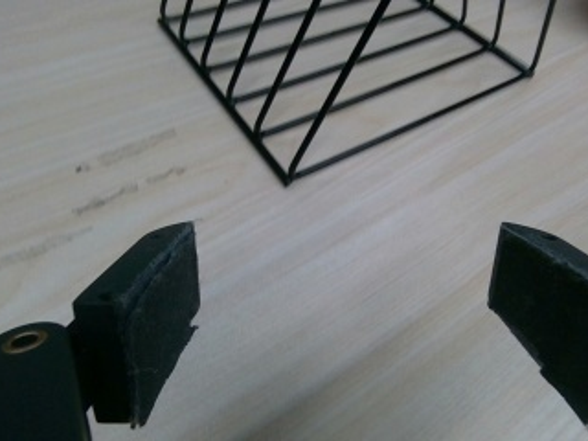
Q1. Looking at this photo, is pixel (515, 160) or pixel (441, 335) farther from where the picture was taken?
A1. pixel (515, 160)

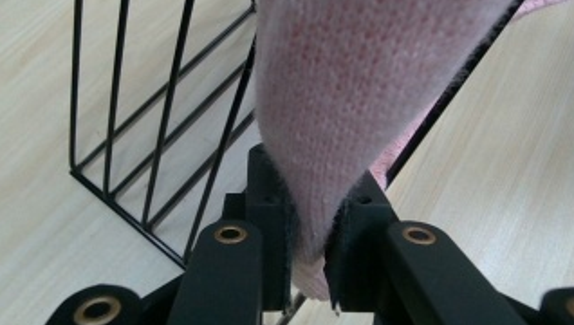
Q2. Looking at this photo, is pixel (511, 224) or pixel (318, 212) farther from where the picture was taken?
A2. pixel (511, 224)

